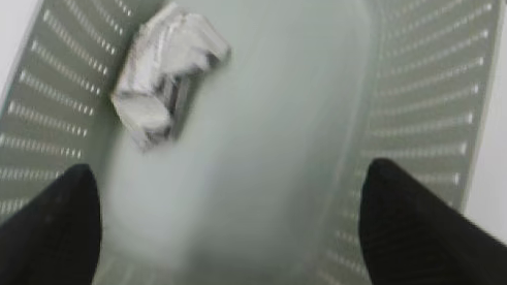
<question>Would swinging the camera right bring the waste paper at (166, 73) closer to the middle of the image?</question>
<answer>No.</answer>
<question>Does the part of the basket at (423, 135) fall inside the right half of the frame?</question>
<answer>Yes.</answer>
